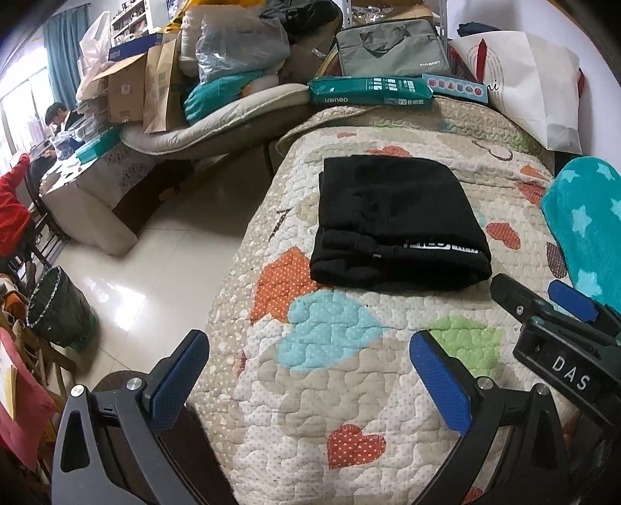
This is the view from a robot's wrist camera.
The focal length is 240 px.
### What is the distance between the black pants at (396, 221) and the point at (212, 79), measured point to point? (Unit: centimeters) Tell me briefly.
They're about 65.5 cm apart.

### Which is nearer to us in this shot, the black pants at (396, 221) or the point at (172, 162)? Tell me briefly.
The black pants at (396, 221) is closer.

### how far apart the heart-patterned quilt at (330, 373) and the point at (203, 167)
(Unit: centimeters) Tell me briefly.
~139.2 cm

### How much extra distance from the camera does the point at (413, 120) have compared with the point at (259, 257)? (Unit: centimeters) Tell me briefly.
20.1 cm more distance.

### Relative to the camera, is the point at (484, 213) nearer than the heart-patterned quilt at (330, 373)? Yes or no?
No.

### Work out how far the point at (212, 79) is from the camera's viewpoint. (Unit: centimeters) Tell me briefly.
Somewhere near 48.9 cm.

